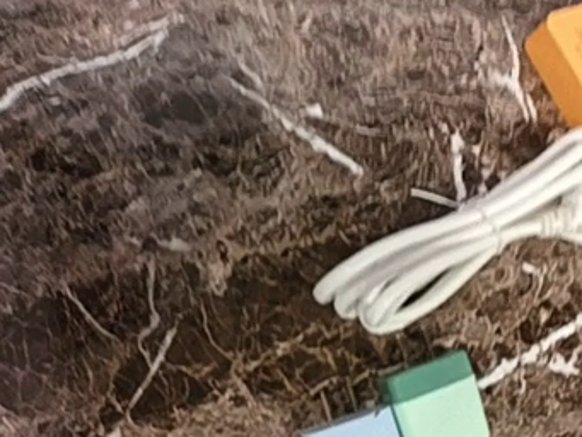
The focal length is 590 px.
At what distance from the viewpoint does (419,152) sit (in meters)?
0.305

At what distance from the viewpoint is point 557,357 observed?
0.934ft

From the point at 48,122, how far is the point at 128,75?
4.9 centimetres

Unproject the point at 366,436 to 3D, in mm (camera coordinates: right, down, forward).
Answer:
(33, 94, 240)

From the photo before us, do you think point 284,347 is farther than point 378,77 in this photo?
No

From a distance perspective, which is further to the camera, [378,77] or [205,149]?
[378,77]

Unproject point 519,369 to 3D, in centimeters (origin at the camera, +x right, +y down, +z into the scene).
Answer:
(11.9, 7.7, 28.1)

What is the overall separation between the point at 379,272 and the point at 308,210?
5.4cm

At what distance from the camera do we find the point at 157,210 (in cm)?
28.2

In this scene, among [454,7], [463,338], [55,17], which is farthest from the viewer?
[454,7]

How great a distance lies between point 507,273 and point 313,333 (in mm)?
109

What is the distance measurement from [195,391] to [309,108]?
15.4cm

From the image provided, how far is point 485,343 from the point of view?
28.2 centimetres

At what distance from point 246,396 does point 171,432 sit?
0.039 metres

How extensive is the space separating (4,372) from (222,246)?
0.125 meters

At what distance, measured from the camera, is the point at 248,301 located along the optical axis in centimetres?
27.6

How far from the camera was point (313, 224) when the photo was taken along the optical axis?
0.948ft

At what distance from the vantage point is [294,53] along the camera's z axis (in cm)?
31.2

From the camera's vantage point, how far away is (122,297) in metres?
0.270

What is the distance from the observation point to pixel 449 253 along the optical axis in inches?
9.97

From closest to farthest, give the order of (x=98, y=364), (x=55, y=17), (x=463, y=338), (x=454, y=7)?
(x=98, y=364) → (x=463, y=338) → (x=55, y=17) → (x=454, y=7)

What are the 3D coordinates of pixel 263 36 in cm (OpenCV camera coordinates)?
(-1.5, -10.0, 31.4)
